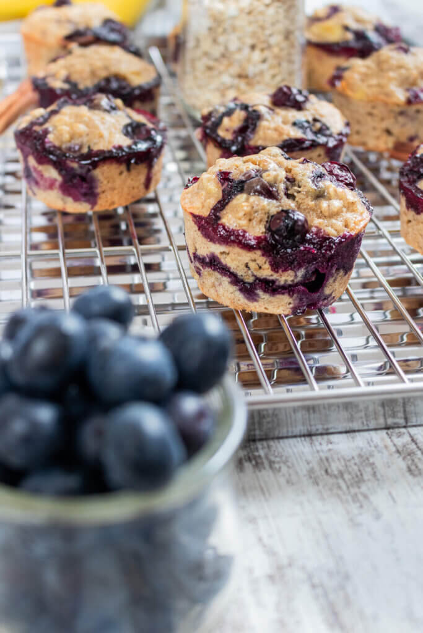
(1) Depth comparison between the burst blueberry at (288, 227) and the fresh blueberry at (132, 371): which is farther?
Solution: the burst blueberry
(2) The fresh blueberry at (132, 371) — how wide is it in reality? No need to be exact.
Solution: 2 cm
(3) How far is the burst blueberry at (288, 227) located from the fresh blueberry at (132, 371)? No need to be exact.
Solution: 12 cm
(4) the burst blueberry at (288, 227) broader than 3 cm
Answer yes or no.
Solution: no
